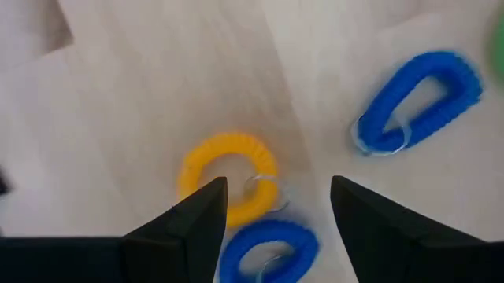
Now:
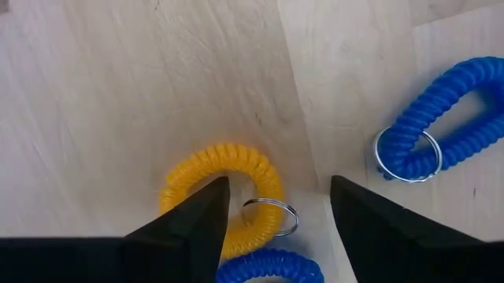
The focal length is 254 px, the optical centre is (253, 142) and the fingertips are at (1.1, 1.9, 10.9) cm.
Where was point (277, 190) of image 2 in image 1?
[273, 170]
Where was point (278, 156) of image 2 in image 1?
[275, 141]
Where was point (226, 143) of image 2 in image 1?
[232, 132]
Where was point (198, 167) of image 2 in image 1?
[209, 152]
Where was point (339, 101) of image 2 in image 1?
[321, 94]
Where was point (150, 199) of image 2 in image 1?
[171, 178]
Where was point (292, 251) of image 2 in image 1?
[292, 222]
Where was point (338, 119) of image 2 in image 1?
[321, 109]
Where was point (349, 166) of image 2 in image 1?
[334, 146]
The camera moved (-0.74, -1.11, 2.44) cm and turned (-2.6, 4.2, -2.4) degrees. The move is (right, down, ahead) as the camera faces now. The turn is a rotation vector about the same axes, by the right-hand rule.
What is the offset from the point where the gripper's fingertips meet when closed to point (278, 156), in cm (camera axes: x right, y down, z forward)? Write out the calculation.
Match in image 1: (275, 141)
Lens distortion: small
Without the rotation = (275, 141) rotated by (2.6, -4.2, 2.4) degrees = (257, 130)
Shift in y = 130 - 156 = -26 px
Pixels from centre = 130 - 142 = -12 px
Depth = (focal length × move down - pixels from centre × move ahead) / shift = (254 × (-1.11) - (-12) × 2.44) / (-26) = (-281.94 - (-29.28)) / (-26) = -252.66 / (-26) = 9.7 cm
Right of the camera = (x - centre x) × depth / focal length = (278 - 253) × 9.7 / 254 = 1.0 cm
Down from the camera = (y - centre y) × depth / focal length = (156 - 142) × 9.7 / 254 = 0.5 cm
From the fingertips = (right, down, depth) - fingertips = (1.0, 0.5, 9.7) - (1.1, 1.9, 10.9) = (-0.1, -1.4, -1.2) cm
Would closing now pinch that exact spot? maybe
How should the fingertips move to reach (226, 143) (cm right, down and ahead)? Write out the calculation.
Match in image 1: (232, 132)
Lens distortion: small
Without the rotation = (232, 132) rotated by (2.6, -4.2, 2.4) degrees = (214, 119)
Shift in y = 119 - 143 = -24 px
Pixels from centre = 119 - 142 = -23 px
Depth = (focal length × move down - pixels from centre × move ahead) / shift = (254 × (-1.11) - (-23) × 2.44) / (-24) = (-281.94 - (-56.12)) / (-24) = -225.82 / (-24) = 9.4 cm
Right of the camera = (x - centre x) × depth / focal length = (226 - 253) × 9.4 / 254 = -1.0 cm
Down from the camera = (y - centre y) × depth / focal length = (143 - 142) × 9.4 / 254 = 0.0 cm
From the fingertips = (right, down, depth) - fingertips = (-1.0, 0.0, 9.4) - (1.1, 1.9, 10.9) = (-2.1, -1.9, -1.5) cm
Would closing now pinch that exact spot? no
